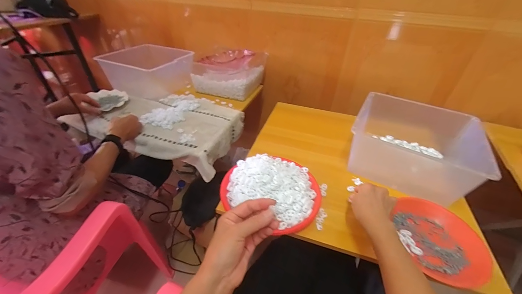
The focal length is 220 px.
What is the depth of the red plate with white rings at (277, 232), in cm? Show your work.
Edge pixels: (219, 194), (321, 194)
Actual span ≈ 25.1 cm
Apparent span = 321 − 219 = 102 px
Depth = focal length × actual span ÷ apparent span = 220 × 25.1 ÷ 102 = 54.1 cm
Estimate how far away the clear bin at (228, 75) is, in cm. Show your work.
Edge pixels: (190, 74), (263, 74)
Actual span ≈ 34.8 cm
Apparent span = 263 − 190 = 73 px
Depth = focal length × actual span ÷ apparent span = 220 × 34.8 ÷ 73 = 104.9 cm
